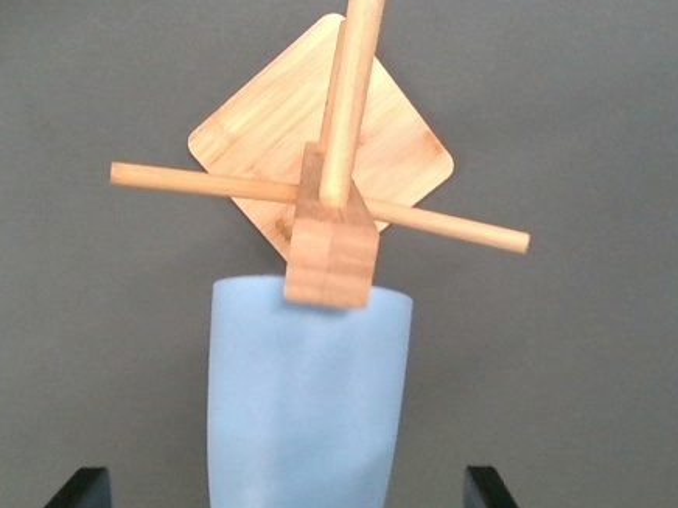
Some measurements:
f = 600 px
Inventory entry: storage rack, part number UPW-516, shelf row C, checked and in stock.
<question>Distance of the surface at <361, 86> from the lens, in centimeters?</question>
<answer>17.6 cm.</answer>
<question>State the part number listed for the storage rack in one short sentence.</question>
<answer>The part number is UPW-516.</answer>
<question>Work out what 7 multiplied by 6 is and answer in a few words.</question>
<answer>It is 42.</answer>
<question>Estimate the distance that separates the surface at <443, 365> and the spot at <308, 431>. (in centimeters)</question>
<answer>37.0 cm.</answer>
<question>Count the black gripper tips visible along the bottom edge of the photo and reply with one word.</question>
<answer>Two</answer>
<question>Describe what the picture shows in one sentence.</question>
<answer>A wooden stand with a square base and dowel pegs is seen from above on a grey surface, with a smooth light blue object in front of it and black gripper tips at the bottom edge.</answer>
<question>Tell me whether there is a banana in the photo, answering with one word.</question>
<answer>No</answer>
